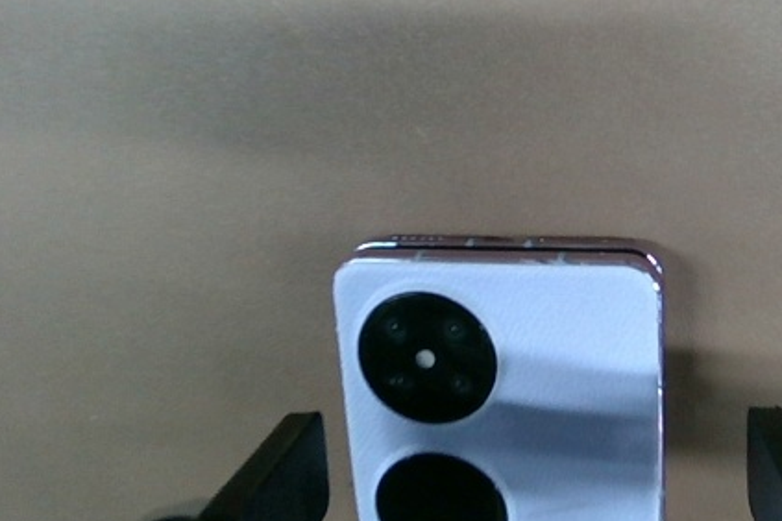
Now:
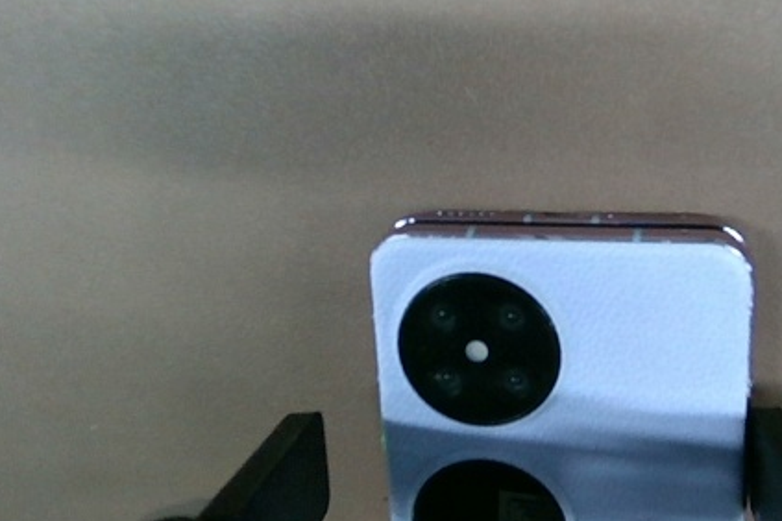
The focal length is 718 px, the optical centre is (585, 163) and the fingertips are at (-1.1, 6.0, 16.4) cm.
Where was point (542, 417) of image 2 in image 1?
[483, 415]
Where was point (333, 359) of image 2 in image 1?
[319, 348]
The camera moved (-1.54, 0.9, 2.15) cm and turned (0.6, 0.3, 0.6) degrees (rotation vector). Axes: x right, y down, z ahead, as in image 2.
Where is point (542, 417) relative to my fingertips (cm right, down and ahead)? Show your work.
Match in image 1: (483, 415)
Lens distortion: small
Without the rotation = (483, 415) rotated by (-0.6, -0.3, -0.6) degrees = (481, 425)
Shift in x = 481 − 542 = -61 px
Pixels from centre = 481 − 585 = -104 px
Depth = (focal length × move right − pixels from centre × move ahead) / shift = (718 × (-1.54) − (-104) × 2.15) / (-61) = (-1105.72 − (-223.6)) / (-61) = -882.12 / (-61) = 14.5 cm
Right of the camera = (x − centre x) × depth / focal length = (542 − 585) × 14.5 / 718 = -0.9 cm
Down from the camera = (y − centre y) × depth / focal length = (417 − 163) × 14.5 / 718 = 5.1 cm
Offset = (right, down, depth) − fingertips = (-0.9, 5.1, 14.5) − (-1.1, 6.0, 16.4) = (0.2, -0.9, -1.9) cm
Between the fingers? maybe
